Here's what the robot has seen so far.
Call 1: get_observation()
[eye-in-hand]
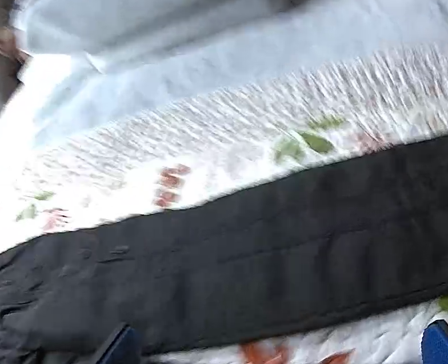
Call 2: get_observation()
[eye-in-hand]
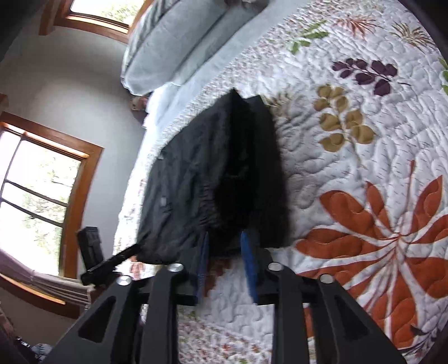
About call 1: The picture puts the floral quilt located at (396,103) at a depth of 0.497 m.
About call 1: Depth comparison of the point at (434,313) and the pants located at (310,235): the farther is the pants located at (310,235).
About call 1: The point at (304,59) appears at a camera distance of 0.692 m.
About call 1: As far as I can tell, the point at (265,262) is 0.392 m from the camera.
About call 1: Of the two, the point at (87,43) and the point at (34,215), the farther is the point at (87,43).
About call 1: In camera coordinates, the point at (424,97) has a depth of 0.481 m.
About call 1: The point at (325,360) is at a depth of 0.299 m.
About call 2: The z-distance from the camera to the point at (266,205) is 0.165 m.
